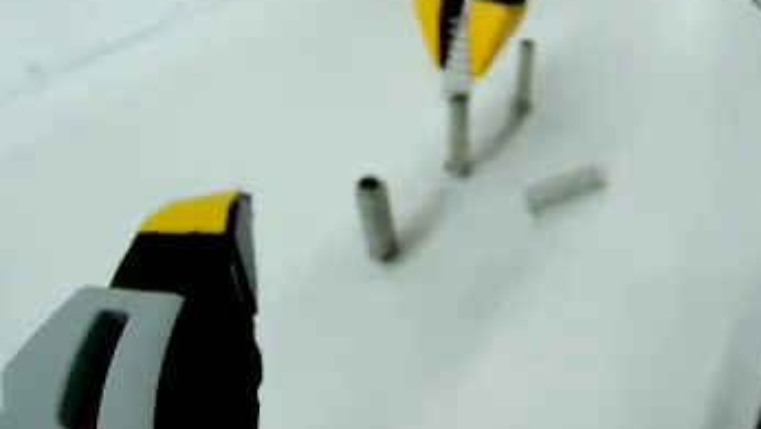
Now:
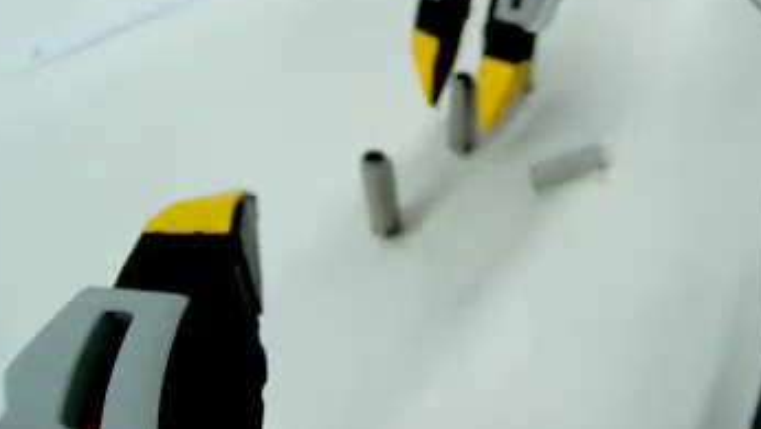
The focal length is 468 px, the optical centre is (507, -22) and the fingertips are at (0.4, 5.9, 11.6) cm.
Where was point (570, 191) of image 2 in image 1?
[567, 212]
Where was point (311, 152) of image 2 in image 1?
[309, 169]
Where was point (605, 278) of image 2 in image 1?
[604, 298]
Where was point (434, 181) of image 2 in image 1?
[430, 204]
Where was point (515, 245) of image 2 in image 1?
[513, 267]
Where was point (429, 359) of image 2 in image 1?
[428, 382]
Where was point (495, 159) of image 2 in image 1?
[492, 181]
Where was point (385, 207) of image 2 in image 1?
[382, 232]
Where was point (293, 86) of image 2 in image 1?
[289, 105]
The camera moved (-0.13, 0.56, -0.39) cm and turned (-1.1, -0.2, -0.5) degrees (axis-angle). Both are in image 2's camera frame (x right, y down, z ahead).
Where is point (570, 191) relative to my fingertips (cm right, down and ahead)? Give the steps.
Match in image 1: (567, 212)
Lens distortion: too large to triangulate
Depth ≈ 25.6 cm
Right of the camera ≈ 3.7 cm
Down from the camera ≈ 12.7 cm
From the fingertips = (right, down, depth) - fingertips = (3.7, 12.7, 25.6) - (0.4, 5.9, 11.6) = (3.3, 6.8, 14.0) cm
Between the fingers? no
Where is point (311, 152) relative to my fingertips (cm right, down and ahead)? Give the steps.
Match in image 1: (309, 169)
Lens distortion: too large to triangulate
Depth ≈ 26.2 cm
Right of the camera ≈ -12.4 cm
Down from the camera ≈ 11.0 cm
From the fingertips = (right, down, depth) - fingertips = (-12.4, 11.0, 26.2) - (0.4, 5.9, 11.6) = (-12.8, 5.1, 14.6) cm
Between the fingers? no
